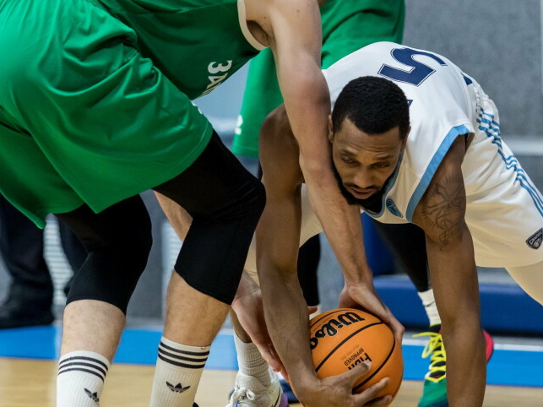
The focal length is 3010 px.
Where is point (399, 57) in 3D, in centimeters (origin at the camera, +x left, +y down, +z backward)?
(-26, -30, -622)

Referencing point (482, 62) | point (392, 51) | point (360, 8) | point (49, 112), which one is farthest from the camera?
point (482, 62)

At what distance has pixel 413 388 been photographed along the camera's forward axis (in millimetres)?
8402

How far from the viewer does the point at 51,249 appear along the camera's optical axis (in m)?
12.2

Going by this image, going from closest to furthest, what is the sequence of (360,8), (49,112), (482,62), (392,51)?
1. (49,112)
2. (392,51)
3. (360,8)
4. (482,62)

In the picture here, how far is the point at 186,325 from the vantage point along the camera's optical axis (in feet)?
17.8

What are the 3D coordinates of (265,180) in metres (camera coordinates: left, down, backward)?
(0.01, -0.05, -6.08)

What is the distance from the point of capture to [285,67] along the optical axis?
5.31 metres

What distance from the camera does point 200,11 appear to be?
537cm

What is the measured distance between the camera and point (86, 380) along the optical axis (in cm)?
529

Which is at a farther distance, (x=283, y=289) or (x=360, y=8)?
(x=360, y=8)

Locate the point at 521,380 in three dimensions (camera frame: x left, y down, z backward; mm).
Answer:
(-718, 508, -8632)

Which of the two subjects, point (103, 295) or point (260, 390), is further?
point (260, 390)

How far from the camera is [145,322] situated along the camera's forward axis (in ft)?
38.2

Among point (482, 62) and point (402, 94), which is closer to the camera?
point (402, 94)

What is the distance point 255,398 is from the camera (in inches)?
256

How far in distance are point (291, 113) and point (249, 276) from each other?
1.05 m

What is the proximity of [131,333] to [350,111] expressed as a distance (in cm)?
574

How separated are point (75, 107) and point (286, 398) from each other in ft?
6.51

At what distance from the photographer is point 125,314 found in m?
5.51

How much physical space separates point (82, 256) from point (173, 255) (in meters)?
0.47

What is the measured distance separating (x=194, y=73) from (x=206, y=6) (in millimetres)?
248

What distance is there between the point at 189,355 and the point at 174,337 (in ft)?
0.15
